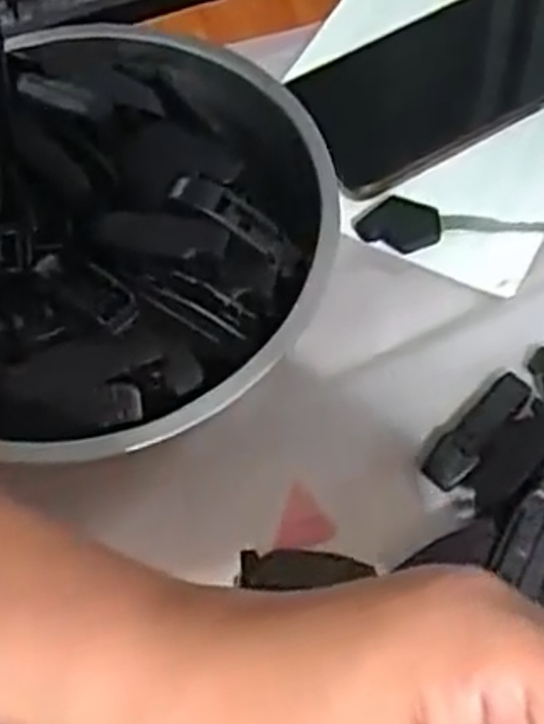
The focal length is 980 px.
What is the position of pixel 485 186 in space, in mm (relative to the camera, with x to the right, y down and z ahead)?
(96, -79, 432)

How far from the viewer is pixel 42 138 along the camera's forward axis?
1.232 ft

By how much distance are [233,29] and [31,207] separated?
185 millimetres

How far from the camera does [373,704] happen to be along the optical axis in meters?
0.184

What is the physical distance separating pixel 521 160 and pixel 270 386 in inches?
6.23

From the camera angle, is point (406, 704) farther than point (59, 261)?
No

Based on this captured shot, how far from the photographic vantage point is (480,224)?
427 mm

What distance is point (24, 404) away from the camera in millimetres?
339

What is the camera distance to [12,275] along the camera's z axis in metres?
0.358

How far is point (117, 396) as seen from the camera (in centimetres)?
34.3

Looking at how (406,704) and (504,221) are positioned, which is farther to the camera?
(504,221)

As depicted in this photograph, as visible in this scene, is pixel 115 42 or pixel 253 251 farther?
pixel 115 42

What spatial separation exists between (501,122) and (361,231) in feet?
0.296

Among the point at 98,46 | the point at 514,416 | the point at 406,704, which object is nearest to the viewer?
the point at 406,704

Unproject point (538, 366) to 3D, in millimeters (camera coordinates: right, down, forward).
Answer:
(106, 1, 394)

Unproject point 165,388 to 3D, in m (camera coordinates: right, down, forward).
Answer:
(-0.039, 0.009, 0.356)

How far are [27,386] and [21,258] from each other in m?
0.050

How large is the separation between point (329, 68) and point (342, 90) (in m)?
0.016

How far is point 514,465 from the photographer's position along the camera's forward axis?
1.214ft

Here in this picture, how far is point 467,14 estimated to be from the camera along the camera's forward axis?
47.4cm

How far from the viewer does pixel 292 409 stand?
392 mm

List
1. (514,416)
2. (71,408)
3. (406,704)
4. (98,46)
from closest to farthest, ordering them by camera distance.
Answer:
(406,704) < (71,408) < (514,416) < (98,46)

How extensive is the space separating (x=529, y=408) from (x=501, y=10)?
0.704ft
